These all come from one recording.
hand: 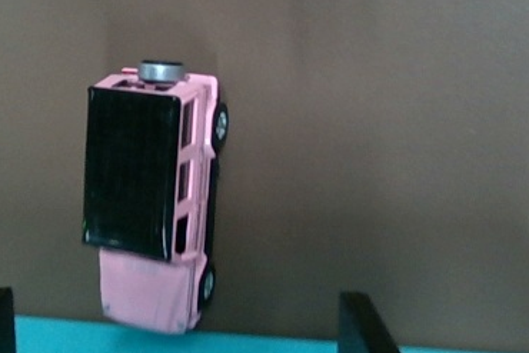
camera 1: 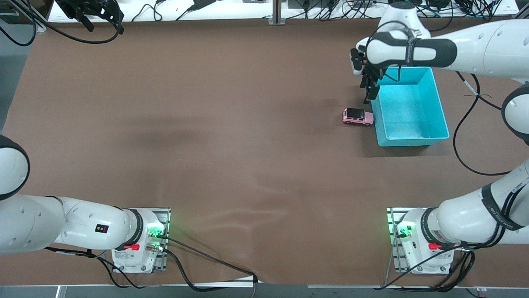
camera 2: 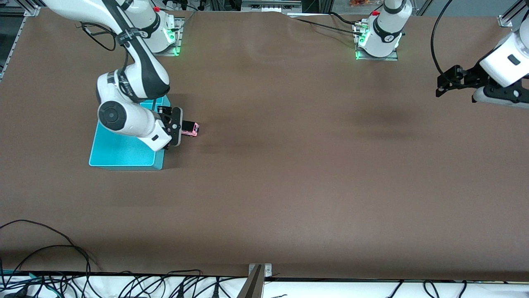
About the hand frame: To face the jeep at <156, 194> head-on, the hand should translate 1.3cm left and 1.8cm up.
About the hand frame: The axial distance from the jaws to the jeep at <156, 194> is 5.5cm.
